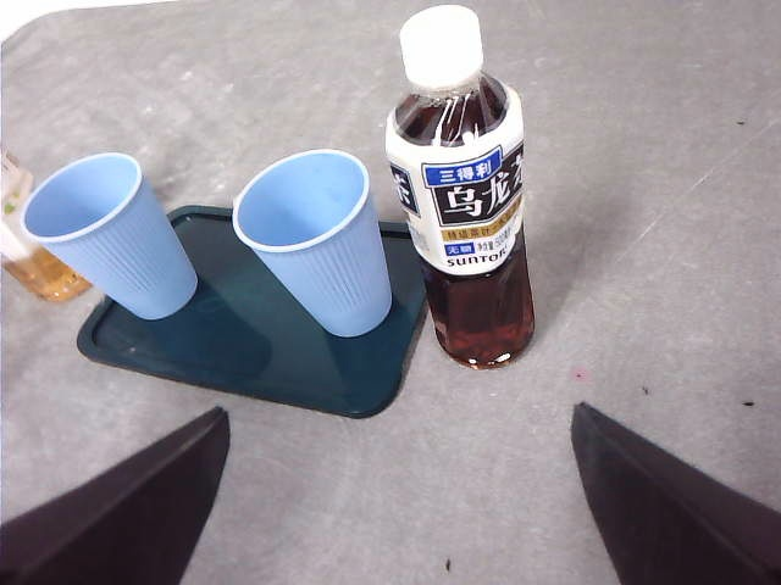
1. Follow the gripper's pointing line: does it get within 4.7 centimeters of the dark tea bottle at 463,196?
yes
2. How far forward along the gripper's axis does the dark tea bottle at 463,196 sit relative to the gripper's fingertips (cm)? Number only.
12.9
